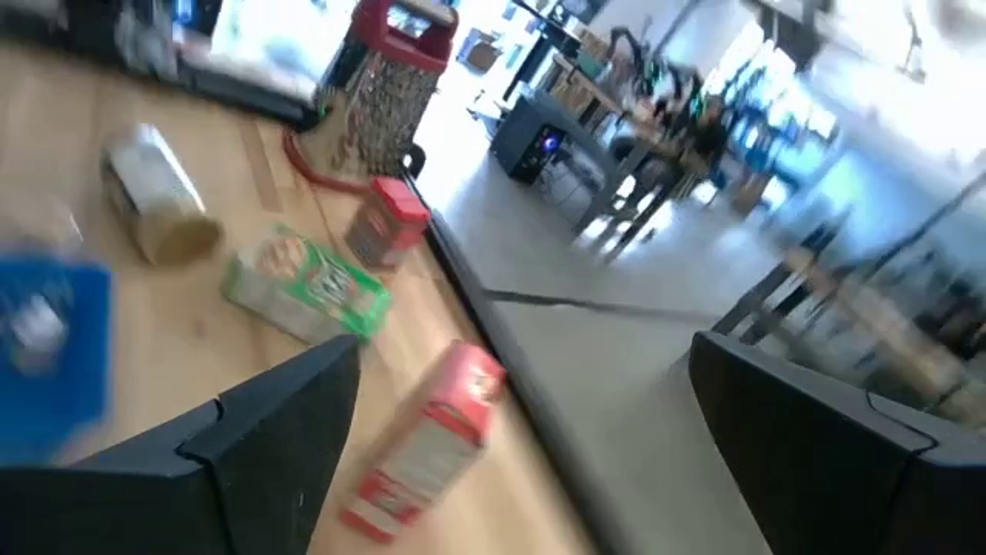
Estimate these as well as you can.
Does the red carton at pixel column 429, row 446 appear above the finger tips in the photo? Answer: no
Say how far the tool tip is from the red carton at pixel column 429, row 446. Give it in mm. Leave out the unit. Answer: 199
